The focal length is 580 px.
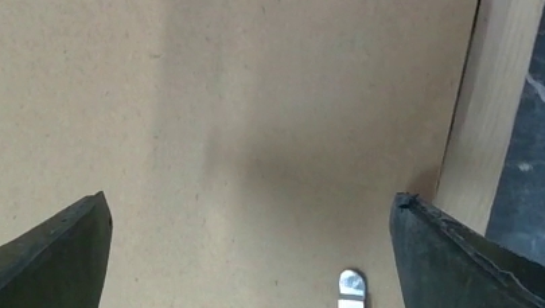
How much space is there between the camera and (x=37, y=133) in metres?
0.206

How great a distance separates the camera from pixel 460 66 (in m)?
0.151

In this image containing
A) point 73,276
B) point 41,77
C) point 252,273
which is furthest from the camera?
point 41,77

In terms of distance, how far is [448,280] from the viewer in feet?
0.352

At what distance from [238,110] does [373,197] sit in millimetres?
46

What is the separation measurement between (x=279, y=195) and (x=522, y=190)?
7.0cm

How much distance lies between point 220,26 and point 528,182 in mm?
100

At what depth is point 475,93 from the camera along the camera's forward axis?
15.3 cm

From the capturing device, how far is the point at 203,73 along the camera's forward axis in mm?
174

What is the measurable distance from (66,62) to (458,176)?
0.131 metres

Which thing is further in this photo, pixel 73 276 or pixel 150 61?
pixel 150 61

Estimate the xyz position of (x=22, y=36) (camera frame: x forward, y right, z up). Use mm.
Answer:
(202, -89, 41)

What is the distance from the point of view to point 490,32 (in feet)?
0.485

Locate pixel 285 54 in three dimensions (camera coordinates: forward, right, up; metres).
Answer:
(0.164, 0.004, 0.028)

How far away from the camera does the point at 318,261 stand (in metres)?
0.170

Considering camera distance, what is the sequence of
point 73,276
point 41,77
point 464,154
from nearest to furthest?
1. point 73,276
2. point 464,154
3. point 41,77

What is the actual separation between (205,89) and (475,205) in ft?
0.274

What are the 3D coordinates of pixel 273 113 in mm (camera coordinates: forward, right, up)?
(168, 0, 12)

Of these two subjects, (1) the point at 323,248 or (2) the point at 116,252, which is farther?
(2) the point at 116,252

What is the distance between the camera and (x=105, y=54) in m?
0.187

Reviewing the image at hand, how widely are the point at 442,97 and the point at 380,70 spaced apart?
0.018 metres

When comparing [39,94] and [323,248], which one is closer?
[323,248]

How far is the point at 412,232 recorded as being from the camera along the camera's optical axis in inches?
5.18
